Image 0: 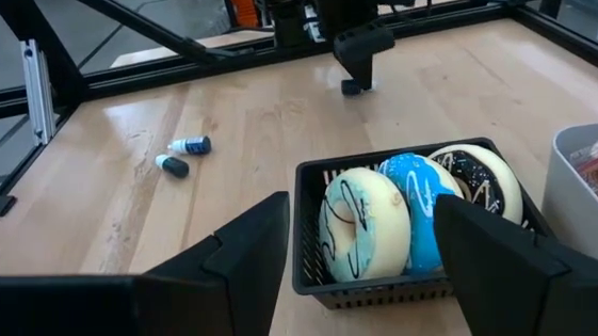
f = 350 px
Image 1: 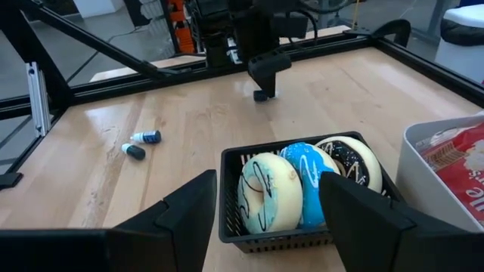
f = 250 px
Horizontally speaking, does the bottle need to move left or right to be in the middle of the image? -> Right.
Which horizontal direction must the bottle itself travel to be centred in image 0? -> Right.
